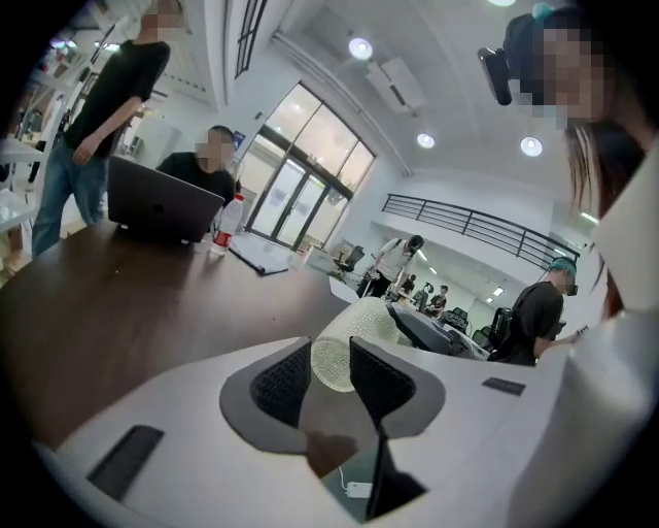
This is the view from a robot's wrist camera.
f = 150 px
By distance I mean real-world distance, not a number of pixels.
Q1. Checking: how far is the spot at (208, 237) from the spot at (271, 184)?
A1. approximately 3.74 meters

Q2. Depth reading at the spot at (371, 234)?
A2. approximately 5.39 meters

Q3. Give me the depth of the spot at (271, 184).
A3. approximately 3.61 meters

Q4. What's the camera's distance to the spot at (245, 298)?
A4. approximately 0.37 meters

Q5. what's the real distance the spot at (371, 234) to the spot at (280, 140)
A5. approximately 4.01 meters

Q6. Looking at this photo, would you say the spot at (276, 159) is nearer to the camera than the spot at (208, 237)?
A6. no

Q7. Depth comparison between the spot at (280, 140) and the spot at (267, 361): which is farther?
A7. the spot at (280, 140)

